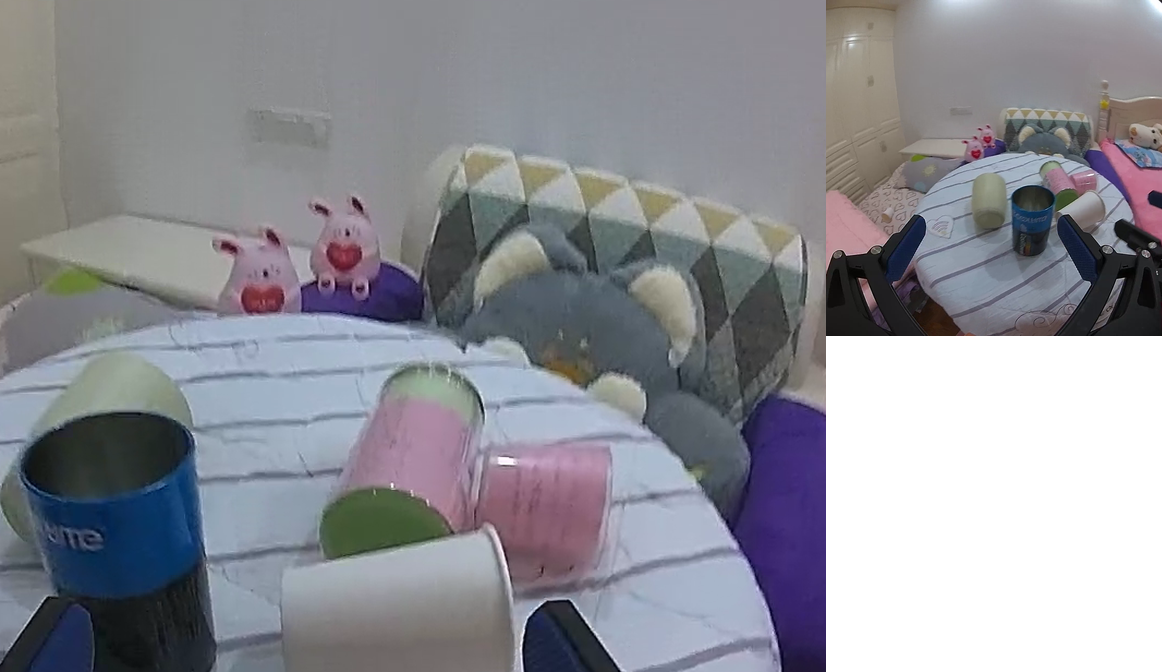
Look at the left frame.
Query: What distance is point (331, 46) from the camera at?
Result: 141.4 cm.
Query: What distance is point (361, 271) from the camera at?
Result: 108.3 cm.
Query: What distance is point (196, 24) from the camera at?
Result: 156.1 cm.
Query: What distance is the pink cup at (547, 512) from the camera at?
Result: 32.5 cm.
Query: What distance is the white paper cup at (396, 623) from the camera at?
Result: 22.9 cm.
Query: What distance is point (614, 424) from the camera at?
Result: 49.2 cm.
